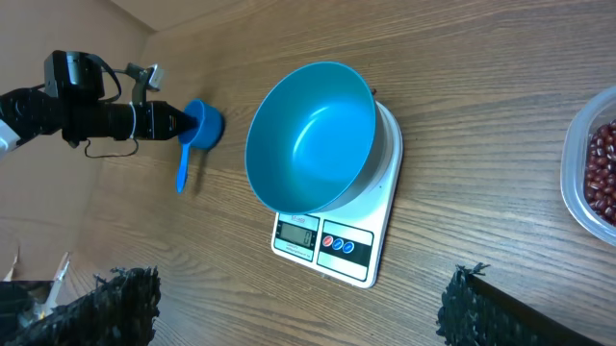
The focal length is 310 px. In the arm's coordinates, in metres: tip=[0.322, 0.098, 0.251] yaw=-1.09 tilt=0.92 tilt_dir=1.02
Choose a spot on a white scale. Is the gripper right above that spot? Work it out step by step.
White scale: pixel (330, 240)
Where the gripper would land: (456, 280)
Offset right in the picture ~ -0.129 m
Offset up in the picture ~ 0.043 m
Picture right, in the arm's axes = (cos(yaw), sin(yaw)) = (cos(-1.09), sin(-1.09)) = (0.462, -0.887)
Picture up, in the arm's axes = (-sin(yaw), cos(yaw)) = (0.887, 0.462)
Move = offset right * picture right + offset up * picture up = -0.129 * (0.462, -0.887) + 0.043 * (0.887, 0.462) = (-0.021, 0.134) m
New position = tip + move = (0.322, 0.098) + (-0.021, 0.134) = (0.301, 0.232) m
Distance to move = sqrt((-0.021)**2 + 0.134**2) = 0.136 m
Lined up (within 0.02 m)? 0.136 >= 0.02, so no
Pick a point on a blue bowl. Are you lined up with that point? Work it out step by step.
Blue bowl: pixel (313, 128)
Where the gripper would land: (456, 280)
Offset right in the picture ~ -0.137 m
Offset up in the picture ~ 0.182 m
Picture right, in the arm's axes = (cos(yaw), sin(yaw)) = (cos(-1.09), sin(-1.09)) = (0.462, -0.887)
Picture up, in the arm's axes = (-sin(yaw), cos(yaw)) = (0.887, 0.462)
Move = offset right * picture right + offset up * picture up = -0.137 * (0.462, -0.887) + 0.182 * (0.887, 0.462) = (0.098, 0.206) m
New position = tip + move = (0.322, 0.098) + (0.098, 0.206) = (0.420, 0.304) m
Distance to move = sqrt(0.098**2 + 0.206**2) = 0.228 m
Lined up (within 0.02 m)? 0.228 >= 0.02, so no
